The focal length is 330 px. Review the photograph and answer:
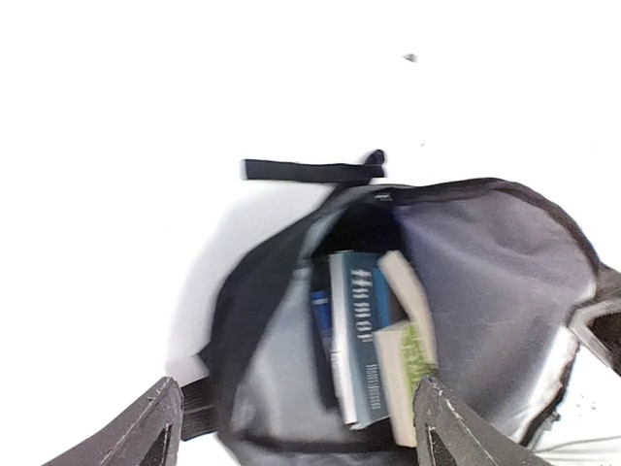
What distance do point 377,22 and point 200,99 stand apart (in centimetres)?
45.9

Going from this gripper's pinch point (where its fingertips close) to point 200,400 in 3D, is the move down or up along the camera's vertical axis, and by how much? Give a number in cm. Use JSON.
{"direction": "down", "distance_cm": 8.8}

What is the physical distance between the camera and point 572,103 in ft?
1.53

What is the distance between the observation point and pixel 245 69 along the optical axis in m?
0.38

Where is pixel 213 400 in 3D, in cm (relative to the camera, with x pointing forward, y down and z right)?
(23.3, 13.8, -7.1)

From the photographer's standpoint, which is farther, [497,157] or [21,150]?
[497,157]

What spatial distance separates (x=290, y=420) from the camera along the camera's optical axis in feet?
0.87

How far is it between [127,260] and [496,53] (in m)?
0.78

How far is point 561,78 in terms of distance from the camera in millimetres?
475

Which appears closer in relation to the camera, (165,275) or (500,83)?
(165,275)

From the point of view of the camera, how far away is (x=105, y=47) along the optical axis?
0.898 ft

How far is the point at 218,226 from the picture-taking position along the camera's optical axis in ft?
1.01

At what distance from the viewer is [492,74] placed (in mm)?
594

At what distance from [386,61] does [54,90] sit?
58.7 centimetres

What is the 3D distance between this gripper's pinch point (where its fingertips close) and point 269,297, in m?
0.14

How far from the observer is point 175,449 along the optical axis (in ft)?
0.27

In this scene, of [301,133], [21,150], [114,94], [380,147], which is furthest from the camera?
[380,147]

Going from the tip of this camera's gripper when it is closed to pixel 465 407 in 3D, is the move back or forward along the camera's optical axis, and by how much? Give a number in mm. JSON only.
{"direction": "back", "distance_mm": 22}

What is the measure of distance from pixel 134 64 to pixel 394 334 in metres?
0.38

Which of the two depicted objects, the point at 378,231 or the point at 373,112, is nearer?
the point at 378,231

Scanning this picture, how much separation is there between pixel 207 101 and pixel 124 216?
157mm

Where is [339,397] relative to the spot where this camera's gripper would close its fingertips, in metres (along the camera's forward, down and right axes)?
(0.186, 0.107, 0.034)

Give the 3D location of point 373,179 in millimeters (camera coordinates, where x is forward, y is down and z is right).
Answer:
(443, -66, 97)

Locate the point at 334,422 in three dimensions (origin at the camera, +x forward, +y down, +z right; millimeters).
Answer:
(274, 185, 30)

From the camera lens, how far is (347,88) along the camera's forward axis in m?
0.49

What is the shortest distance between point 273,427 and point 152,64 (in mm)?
383

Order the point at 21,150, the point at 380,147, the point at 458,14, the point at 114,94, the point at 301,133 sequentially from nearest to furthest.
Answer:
the point at 21,150 < the point at 114,94 < the point at 301,133 < the point at 380,147 < the point at 458,14
